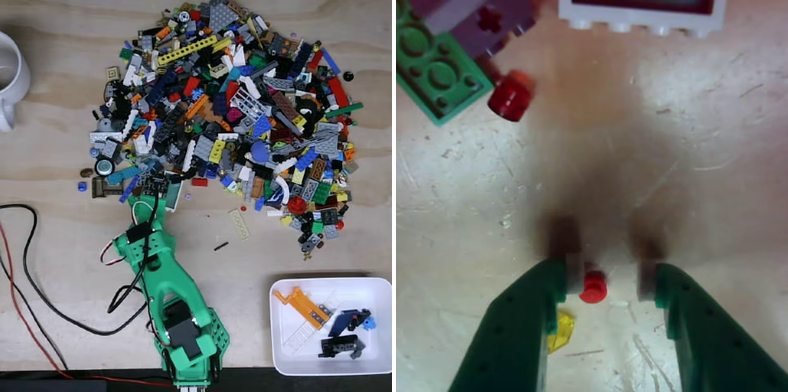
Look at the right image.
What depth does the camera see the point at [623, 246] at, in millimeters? 60 mm
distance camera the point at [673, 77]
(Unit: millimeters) 46 mm
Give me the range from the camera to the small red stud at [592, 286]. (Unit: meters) 0.059 m
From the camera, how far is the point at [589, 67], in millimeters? 45 mm
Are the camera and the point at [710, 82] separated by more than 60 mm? no
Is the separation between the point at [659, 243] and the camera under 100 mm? yes
